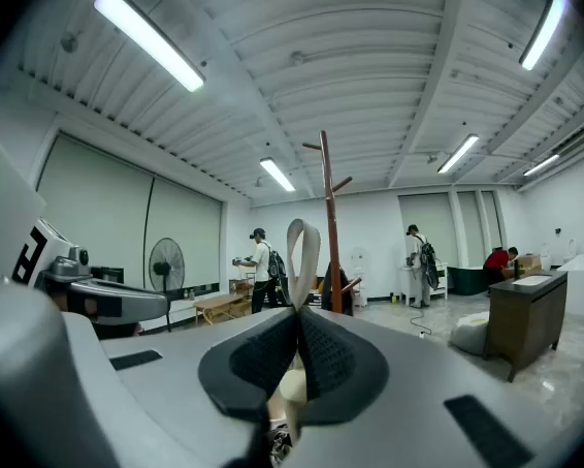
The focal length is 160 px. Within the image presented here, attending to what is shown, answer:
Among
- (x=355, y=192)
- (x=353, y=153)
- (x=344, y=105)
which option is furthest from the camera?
(x=355, y=192)

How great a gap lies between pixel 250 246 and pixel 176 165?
147.54 inches

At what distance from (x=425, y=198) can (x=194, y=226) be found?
287.17 inches

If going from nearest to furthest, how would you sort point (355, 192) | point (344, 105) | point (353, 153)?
point (344, 105) < point (353, 153) < point (355, 192)

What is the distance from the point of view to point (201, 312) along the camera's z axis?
9.826 feet

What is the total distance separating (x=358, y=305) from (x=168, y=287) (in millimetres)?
4700

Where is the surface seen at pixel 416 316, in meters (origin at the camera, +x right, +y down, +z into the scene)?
(2.819, 1.914, 2.763)

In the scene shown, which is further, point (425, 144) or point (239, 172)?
point (239, 172)

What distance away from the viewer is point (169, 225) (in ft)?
10.996

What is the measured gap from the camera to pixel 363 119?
2245 millimetres

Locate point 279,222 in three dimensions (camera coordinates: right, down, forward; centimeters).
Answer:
(-48.4, -42.3, 582.2)

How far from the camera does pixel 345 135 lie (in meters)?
2.724

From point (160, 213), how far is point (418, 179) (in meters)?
7.401

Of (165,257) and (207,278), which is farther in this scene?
(207,278)

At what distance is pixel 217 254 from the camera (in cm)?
482.0

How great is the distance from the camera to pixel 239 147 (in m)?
3.063

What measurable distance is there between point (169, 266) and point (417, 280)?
568.5 centimetres

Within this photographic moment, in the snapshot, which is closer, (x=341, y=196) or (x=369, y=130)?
(x=369, y=130)

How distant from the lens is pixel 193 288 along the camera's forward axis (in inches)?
153.19

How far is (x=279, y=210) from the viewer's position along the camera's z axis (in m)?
5.894

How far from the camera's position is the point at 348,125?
2434 millimetres

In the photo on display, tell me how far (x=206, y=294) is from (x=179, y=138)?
162.20 inches

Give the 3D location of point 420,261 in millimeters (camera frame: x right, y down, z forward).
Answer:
(3312, 744, 3328)
